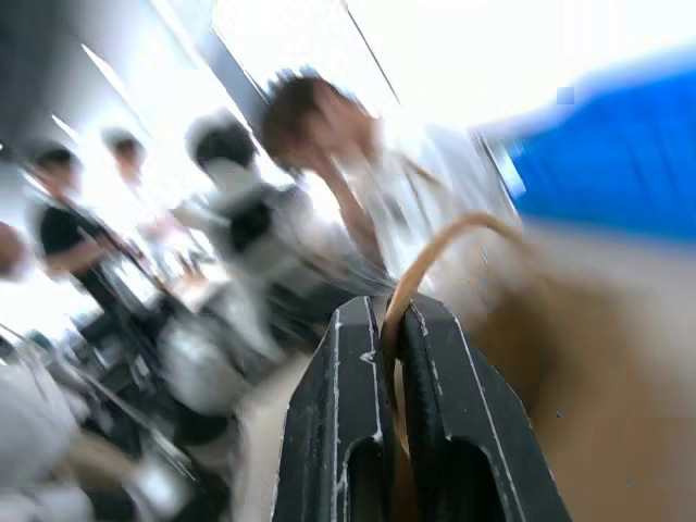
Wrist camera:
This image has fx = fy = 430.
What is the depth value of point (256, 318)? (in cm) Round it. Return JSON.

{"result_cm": 24}

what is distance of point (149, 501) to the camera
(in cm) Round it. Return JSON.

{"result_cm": 34}

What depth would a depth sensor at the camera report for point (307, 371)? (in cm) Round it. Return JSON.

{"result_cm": 7}

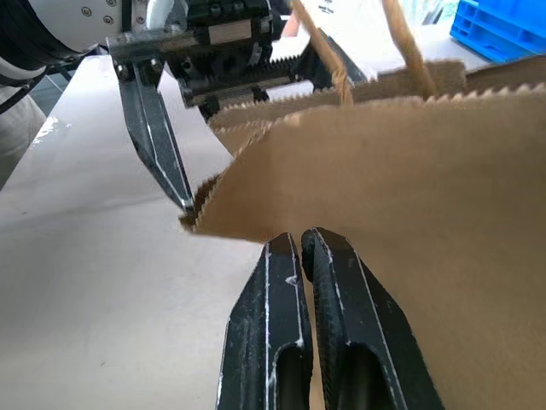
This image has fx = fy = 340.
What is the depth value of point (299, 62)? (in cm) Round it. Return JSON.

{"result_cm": 17}

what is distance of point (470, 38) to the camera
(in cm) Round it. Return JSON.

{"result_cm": 46}

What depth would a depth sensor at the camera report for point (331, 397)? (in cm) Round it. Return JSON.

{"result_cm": 6}

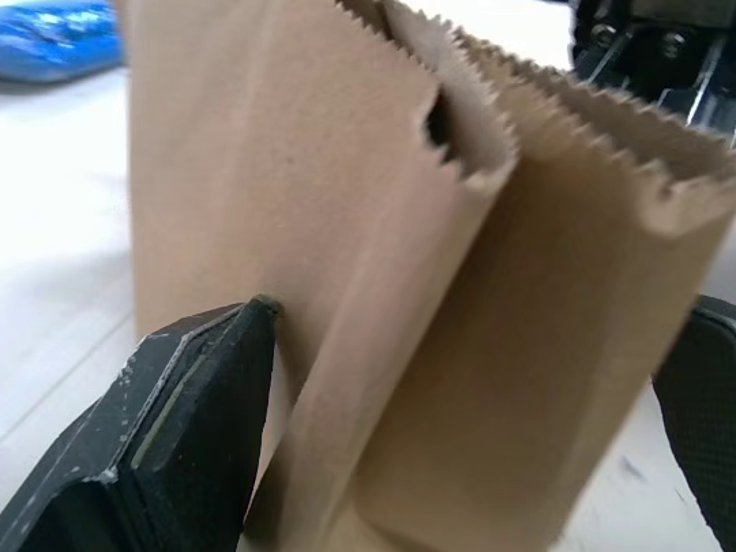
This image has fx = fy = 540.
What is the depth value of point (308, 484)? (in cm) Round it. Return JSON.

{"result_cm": 8}

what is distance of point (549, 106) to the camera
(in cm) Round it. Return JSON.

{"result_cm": 6}

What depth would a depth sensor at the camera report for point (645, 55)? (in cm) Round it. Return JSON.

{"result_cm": 12}

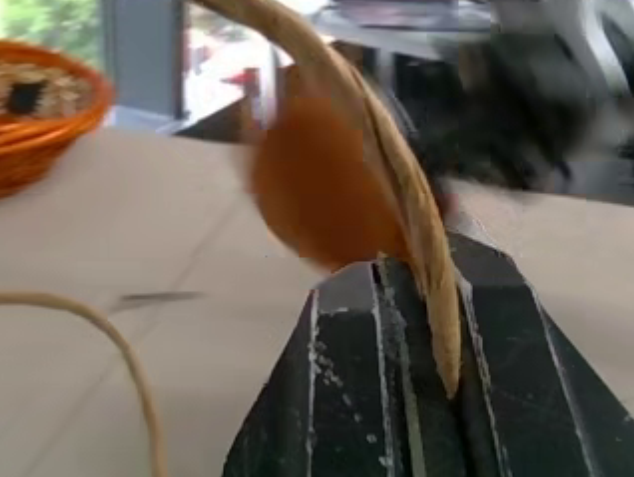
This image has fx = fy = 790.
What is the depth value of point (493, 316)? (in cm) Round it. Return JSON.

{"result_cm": 7}

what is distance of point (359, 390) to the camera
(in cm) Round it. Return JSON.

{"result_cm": 7}

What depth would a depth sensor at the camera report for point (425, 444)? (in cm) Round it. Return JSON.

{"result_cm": 6}

